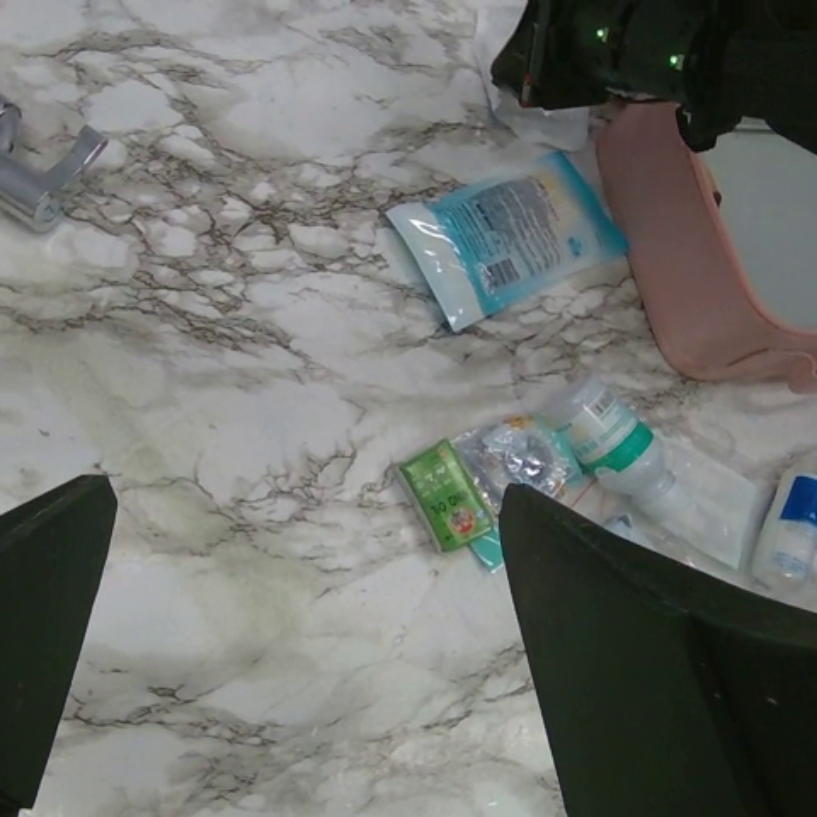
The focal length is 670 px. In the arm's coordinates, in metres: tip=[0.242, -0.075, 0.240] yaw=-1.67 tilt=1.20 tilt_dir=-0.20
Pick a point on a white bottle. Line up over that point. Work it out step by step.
White bottle: at (794, 526)
Going straight down, the gripper lands at: (205, 579)
Error right in the picture: about 0.384 m
Error up in the picture: about 0.038 m
Picture right, in the arm's axes = (cos(yaw), sin(yaw)) = (cos(-1.67), sin(-1.67)) = (-0.099, -0.995)
Picture up, in the arm's axes = (-sin(yaw), cos(yaw)) = (0.995, -0.099)
Move = error right * picture right + error up * picture up = 0.384 * (-0.099, -0.995) + 0.038 * (0.995, -0.099) = (0.000, -0.386) m
Goal = tip + move = (0.242, -0.075) + (0.000, -0.386) = (0.242, -0.461) m
Distance to move = sqrt(0.000^2 + (-0.386)^2) = 0.386 m
Already lined up (within 0.02 m)? 0.386 >= 0.02, so no
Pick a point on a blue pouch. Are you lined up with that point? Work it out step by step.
Blue pouch: at (506, 237)
Going straight down, the gripper lands at: (205, 579)
Error right in the picture: about 0.190 m
Error up in the picture: about 0.231 m
Picture right, in the arm's axes = (cos(yaw), sin(yaw)) = (cos(-1.67), sin(-1.67)) = (-0.099, -0.995)
Picture up, in the arm's axes = (-sin(yaw), cos(yaw)) = (0.995, -0.099)
Move = error right * picture right + error up * picture up = 0.190 * (-0.099, -0.995) + 0.231 * (0.995, -0.099) = (0.211, -0.212) m
Goal = tip + move = (0.242, -0.075) + (0.211, -0.212) = (0.453, -0.287) m
Distance to move = sqrt(0.211^2 + (-0.212)^2) = 0.299 m
Lined up (within 0.02 m)? 0.299 >= 0.02, so no
